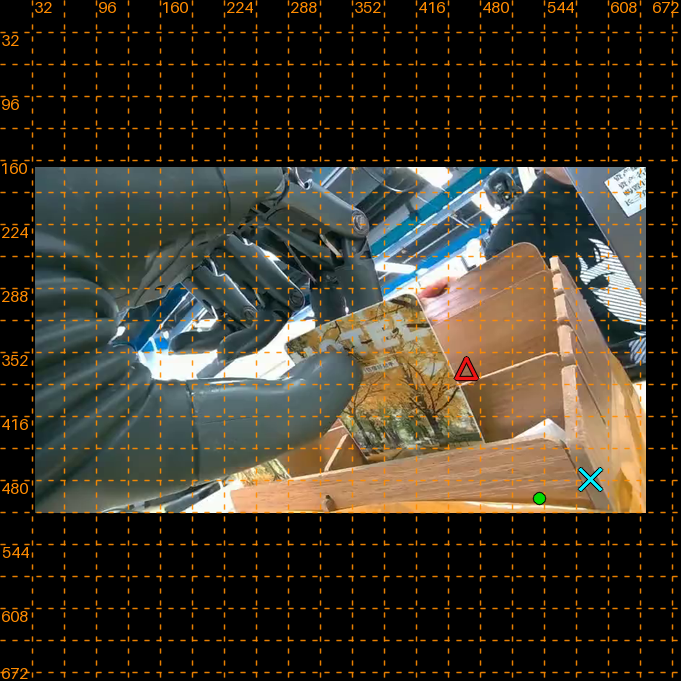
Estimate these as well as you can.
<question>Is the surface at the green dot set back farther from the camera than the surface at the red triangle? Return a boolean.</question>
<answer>false</answer>
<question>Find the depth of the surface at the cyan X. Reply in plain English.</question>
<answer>The range from the camera to the surface at the cyan X is 2.7 inches.</answer>
